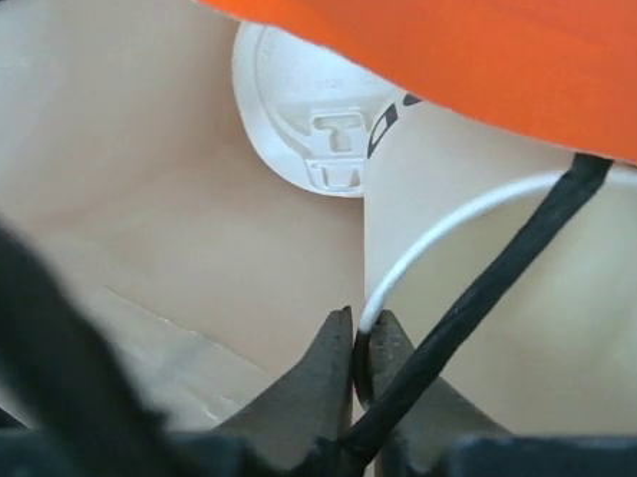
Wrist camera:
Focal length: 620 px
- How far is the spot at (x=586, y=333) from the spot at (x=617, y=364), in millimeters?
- about 11 mm
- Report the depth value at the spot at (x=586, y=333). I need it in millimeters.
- about 159 mm
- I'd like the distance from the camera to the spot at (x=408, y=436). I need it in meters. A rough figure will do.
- about 0.08 m
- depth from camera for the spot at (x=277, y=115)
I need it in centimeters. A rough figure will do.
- about 26 cm
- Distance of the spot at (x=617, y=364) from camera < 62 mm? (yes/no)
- no
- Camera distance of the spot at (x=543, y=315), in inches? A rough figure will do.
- about 6 in
